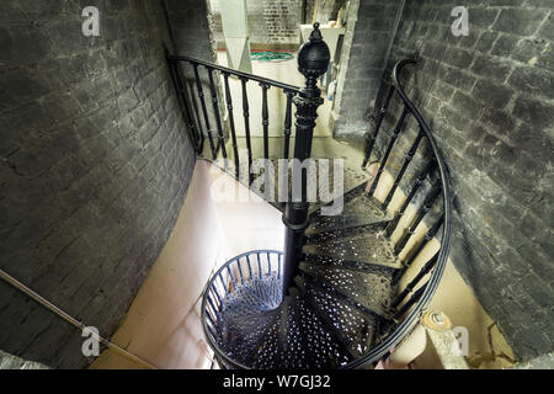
Tell me if the black metal spiral staircase at (324, 254) would slide into a 3 feet opening without touching the sides.
(A) Yes
(B) No
Answer: B
Need depth of the black metal spiral staircase at (324, 254) from the camera.
(A) 6.0 feet
(B) 11.0 feet
(C) 3.3 feet
Answer: A
